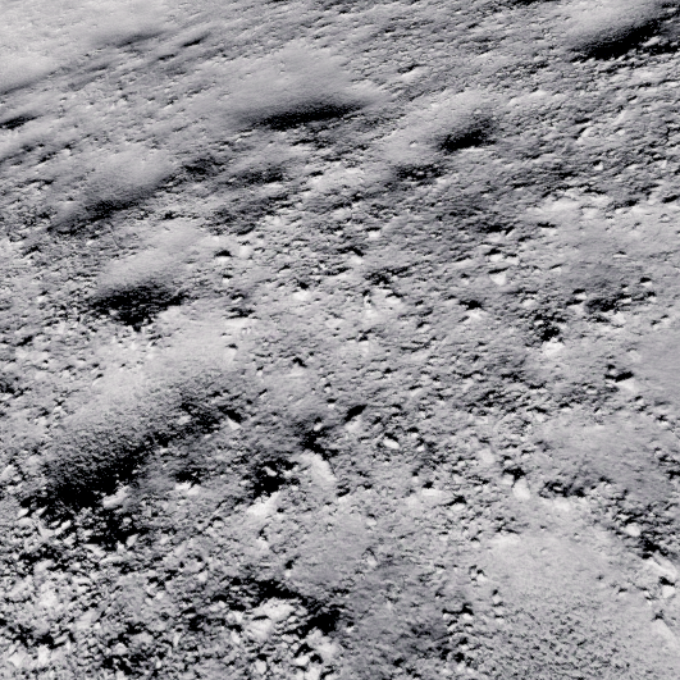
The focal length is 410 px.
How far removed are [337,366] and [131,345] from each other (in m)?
1.24

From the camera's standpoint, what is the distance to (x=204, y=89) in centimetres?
394

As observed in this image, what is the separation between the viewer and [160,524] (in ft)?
5.71

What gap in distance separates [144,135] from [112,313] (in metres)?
2.13

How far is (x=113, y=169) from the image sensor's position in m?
3.47

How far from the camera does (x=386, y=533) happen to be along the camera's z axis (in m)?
1.48

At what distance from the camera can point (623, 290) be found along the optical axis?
1.71m

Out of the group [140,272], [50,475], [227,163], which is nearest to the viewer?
[50,475]

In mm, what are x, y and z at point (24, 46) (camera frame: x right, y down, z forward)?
(-4685, -4380, 5930)

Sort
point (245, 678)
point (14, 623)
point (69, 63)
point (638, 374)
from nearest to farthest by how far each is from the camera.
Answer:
1. point (245, 678)
2. point (638, 374)
3. point (14, 623)
4. point (69, 63)

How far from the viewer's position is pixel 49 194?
352cm

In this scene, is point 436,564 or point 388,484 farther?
point 388,484

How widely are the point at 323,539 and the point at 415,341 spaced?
89 centimetres

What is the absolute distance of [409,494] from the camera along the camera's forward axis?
5.00 feet

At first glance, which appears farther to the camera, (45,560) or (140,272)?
(140,272)

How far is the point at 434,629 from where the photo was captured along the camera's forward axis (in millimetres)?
1296

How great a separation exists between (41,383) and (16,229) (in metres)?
1.79

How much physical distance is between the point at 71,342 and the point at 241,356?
3.81ft

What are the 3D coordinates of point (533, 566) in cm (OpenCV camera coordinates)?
(60, 70, 131)

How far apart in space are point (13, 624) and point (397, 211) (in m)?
2.55

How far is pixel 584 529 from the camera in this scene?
51.8 inches

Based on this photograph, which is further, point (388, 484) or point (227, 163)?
point (227, 163)

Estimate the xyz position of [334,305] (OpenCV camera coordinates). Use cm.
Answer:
(-2, -19, 211)
